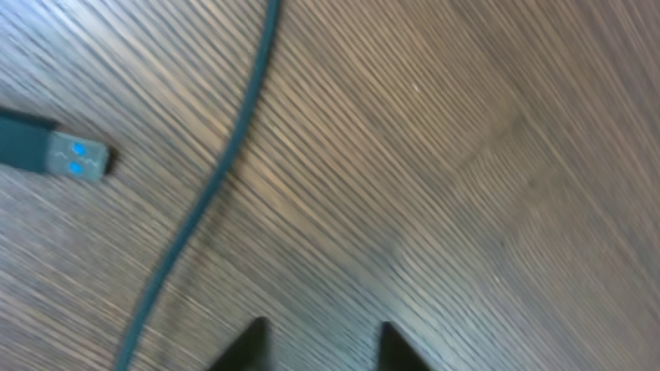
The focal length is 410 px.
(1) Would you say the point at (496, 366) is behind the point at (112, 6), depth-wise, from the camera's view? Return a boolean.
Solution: True
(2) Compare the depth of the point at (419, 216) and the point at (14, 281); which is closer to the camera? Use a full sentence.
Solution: In the comparison between the point at (419, 216) and the point at (14, 281), the closer to the camera is the point at (14, 281).
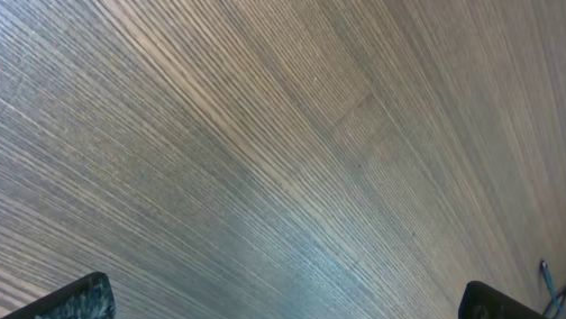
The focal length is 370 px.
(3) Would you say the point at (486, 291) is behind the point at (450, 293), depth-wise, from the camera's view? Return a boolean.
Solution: False
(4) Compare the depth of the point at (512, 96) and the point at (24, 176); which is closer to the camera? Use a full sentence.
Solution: In the comparison between the point at (512, 96) and the point at (24, 176), the closer to the camera is the point at (24, 176).
